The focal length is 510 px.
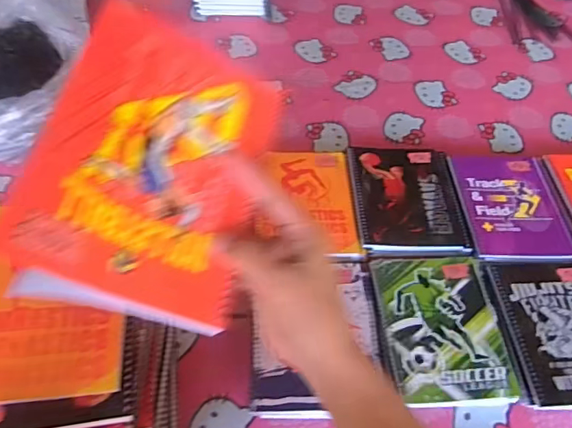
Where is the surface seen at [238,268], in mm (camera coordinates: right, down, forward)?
(-32, 36, 337)

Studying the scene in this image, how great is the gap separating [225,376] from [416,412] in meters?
0.243

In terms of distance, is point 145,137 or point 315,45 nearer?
point 145,137

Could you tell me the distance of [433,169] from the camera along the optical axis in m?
0.854

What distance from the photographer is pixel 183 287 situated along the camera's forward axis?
341 mm

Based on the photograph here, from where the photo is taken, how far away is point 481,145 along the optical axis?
0.931 meters

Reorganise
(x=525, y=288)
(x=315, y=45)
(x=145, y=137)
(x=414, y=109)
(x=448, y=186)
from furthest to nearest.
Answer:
(x=315, y=45)
(x=414, y=109)
(x=448, y=186)
(x=525, y=288)
(x=145, y=137)

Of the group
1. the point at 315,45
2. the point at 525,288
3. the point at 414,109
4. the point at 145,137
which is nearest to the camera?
the point at 145,137

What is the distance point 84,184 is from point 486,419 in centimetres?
56.7

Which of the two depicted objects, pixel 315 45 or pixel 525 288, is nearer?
pixel 525 288

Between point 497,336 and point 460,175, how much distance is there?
0.286 metres

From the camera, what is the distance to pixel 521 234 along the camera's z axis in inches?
31.01

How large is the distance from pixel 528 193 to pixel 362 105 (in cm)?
34.2

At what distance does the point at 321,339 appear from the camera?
0.331 metres

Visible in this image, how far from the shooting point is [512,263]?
0.740m

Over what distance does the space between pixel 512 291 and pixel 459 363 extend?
0.146 metres

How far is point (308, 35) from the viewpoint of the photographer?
1122 mm

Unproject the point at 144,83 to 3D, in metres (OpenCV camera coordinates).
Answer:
(-0.099, -0.092, 0.358)

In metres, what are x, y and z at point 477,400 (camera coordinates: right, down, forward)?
(0.232, 0.227, 0.619)

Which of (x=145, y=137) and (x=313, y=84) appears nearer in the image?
(x=145, y=137)

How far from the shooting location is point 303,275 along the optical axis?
1.104 ft

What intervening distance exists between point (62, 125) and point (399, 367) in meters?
0.493

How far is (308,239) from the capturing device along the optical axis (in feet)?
1.143
